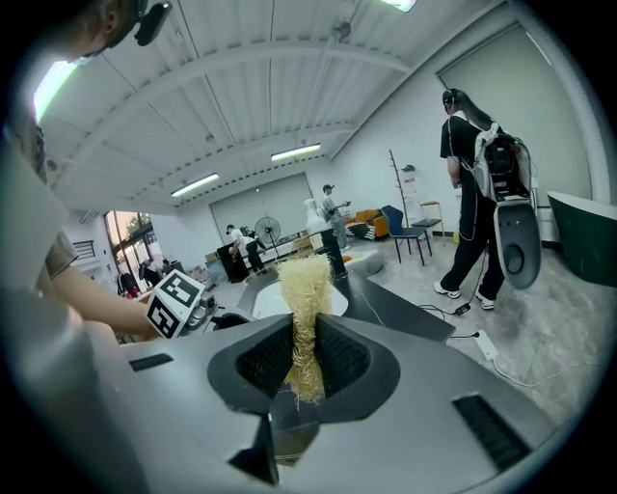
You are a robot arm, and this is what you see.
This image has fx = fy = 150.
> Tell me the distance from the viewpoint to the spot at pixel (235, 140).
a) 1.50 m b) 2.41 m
b) 2.41 m
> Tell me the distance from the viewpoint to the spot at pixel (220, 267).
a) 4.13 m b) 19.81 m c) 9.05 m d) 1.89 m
a) 4.13 m
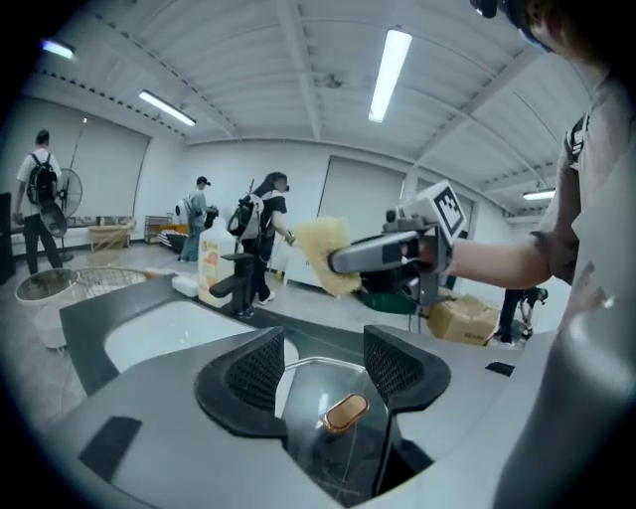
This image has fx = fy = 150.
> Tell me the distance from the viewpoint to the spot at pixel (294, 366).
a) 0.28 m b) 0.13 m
a) 0.28 m
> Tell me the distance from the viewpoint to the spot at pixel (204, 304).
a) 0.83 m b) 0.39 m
b) 0.39 m
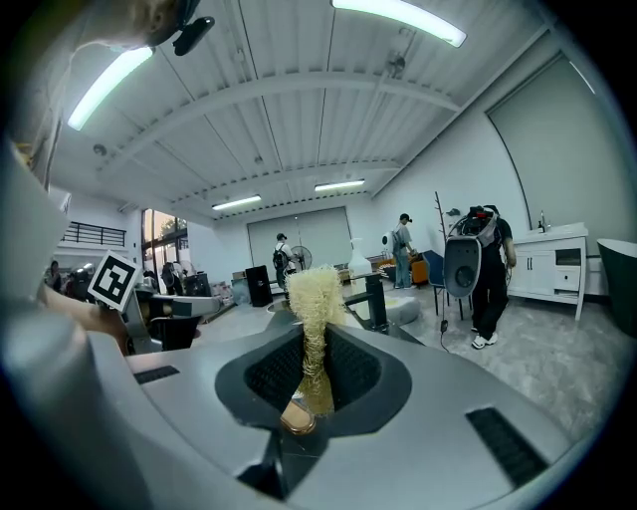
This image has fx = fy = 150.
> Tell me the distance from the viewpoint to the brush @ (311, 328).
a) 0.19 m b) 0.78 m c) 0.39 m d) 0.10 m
d) 0.10 m
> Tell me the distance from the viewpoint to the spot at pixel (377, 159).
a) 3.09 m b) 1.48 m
a) 3.09 m
